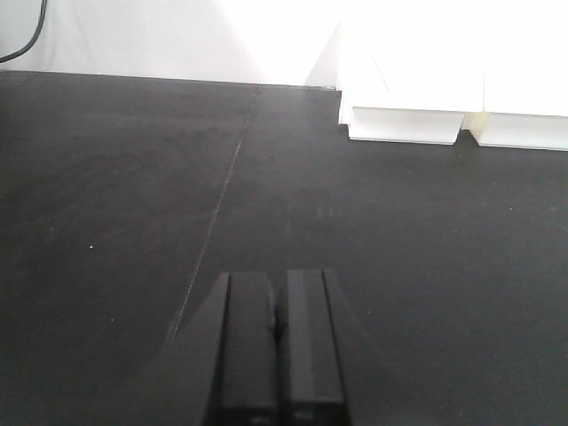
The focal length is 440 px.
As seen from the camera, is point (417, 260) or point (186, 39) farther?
point (186, 39)

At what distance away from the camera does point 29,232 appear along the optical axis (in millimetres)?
378

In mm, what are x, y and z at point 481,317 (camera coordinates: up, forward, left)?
(-88, 314, -147)

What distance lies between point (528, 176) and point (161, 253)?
0.398 metres

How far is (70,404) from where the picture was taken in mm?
248

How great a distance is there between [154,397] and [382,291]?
11.20 inches

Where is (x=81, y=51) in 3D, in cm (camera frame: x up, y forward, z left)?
(23.8, 73.7, 32.3)

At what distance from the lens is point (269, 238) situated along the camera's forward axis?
1.246ft

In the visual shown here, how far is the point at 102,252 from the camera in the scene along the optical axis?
1.176ft

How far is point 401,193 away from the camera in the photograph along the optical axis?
450 millimetres

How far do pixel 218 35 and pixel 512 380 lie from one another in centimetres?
61.6

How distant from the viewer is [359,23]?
0.639m

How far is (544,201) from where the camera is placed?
44.7cm

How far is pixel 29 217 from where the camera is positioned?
39.6 cm

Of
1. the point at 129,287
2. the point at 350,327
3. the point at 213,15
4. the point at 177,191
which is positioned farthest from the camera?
the point at 213,15

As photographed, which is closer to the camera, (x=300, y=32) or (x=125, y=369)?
(x=125, y=369)

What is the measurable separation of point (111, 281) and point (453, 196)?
0.331 meters

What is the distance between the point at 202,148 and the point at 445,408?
0.371 meters

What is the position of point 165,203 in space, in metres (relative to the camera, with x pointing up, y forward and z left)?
(-0.010, 0.421, 0.105)

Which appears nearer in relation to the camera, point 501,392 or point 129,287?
point 501,392

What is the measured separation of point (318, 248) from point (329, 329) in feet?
0.937

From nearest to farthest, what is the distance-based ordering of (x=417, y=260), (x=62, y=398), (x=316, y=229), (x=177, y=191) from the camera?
(x=62, y=398) → (x=417, y=260) → (x=316, y=229) → (x=177, y=191)

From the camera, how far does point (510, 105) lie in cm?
49.7
